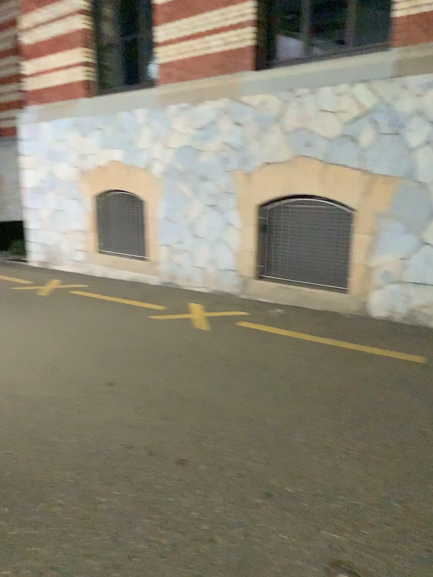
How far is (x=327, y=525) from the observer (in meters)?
2.21

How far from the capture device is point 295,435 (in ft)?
9.85

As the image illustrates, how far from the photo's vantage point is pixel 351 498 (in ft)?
7.87

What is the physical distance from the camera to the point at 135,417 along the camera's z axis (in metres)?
3.31

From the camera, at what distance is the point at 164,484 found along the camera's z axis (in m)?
2.56

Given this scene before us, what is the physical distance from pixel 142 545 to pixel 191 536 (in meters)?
0.22

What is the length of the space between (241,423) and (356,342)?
1.89 m

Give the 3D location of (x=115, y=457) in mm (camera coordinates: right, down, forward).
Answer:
(-593, 1034, 2822)

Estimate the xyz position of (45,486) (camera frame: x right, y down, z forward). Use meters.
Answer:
(-0.92, 1.10, 2.58)

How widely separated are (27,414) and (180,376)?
1197mm

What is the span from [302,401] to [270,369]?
24.1 inches

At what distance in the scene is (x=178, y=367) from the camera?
4141 mm

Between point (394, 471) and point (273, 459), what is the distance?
0.66 m

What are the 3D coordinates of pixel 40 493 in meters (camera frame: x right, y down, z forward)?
(-0.92, 1.12, 2.53)

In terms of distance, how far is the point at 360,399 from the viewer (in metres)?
3.46

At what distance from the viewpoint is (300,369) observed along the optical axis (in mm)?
4016

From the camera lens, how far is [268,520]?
2260 millimetres
